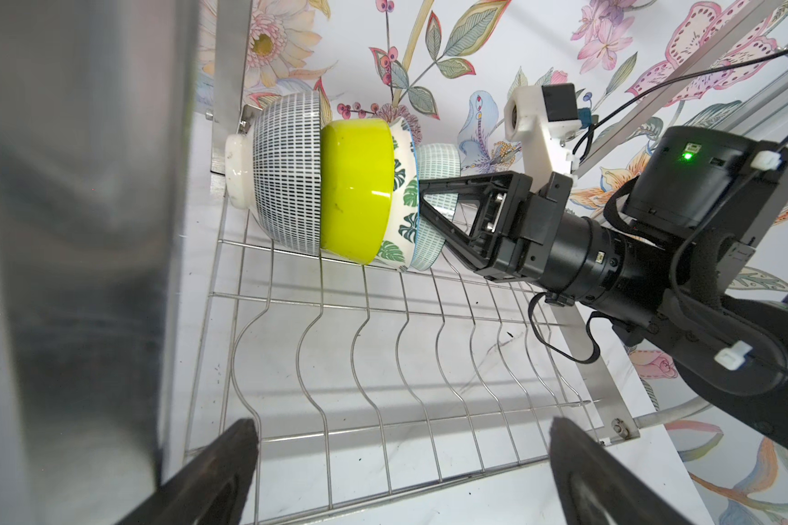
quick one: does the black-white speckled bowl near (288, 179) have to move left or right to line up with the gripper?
Right.
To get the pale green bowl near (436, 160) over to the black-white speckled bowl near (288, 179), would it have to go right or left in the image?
Left.
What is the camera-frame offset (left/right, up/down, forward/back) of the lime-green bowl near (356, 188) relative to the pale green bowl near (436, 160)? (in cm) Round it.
6cm left, 3cm down, 4cm back.
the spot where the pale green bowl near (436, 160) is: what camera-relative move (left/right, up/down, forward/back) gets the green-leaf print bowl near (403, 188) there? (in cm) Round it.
3cm right, 3cm up, 3cm forward.
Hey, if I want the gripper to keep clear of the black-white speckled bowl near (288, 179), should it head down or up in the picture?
Down.
